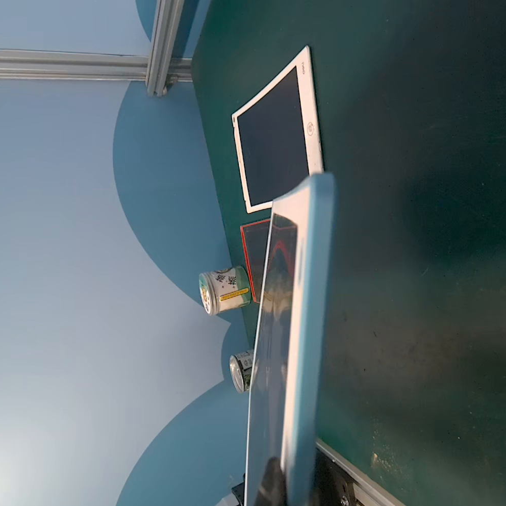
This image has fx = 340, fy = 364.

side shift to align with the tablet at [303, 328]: Right by 0.1 in.
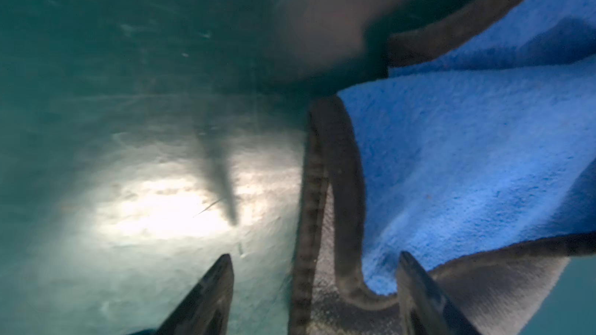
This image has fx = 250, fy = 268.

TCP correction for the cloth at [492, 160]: Right by 2.8 in, up by 1.4 in.
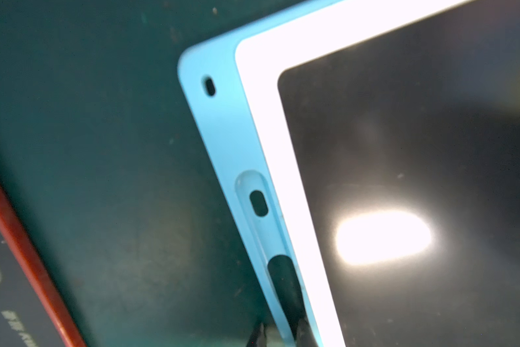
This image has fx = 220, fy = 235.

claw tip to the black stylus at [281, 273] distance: 1.0 in.
